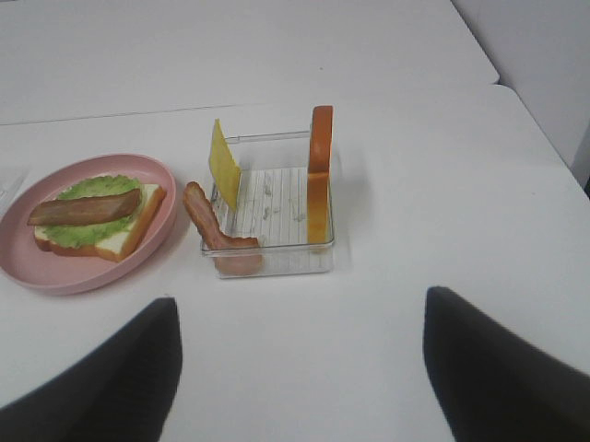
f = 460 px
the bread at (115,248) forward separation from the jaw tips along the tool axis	343 millimeters
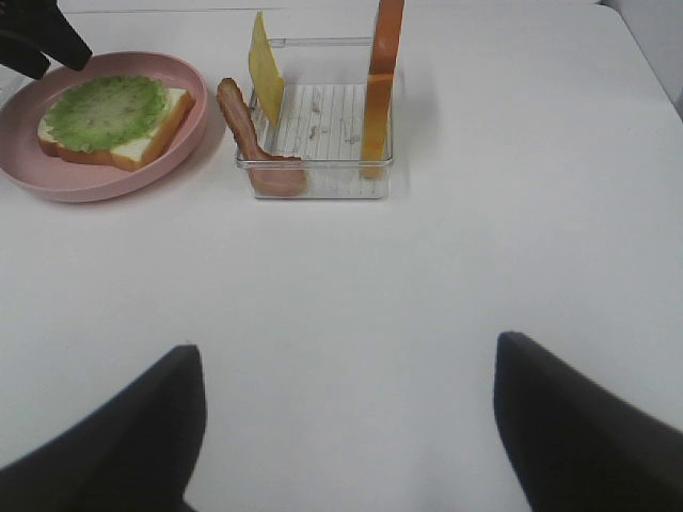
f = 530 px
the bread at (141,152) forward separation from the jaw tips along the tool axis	382 millimeters
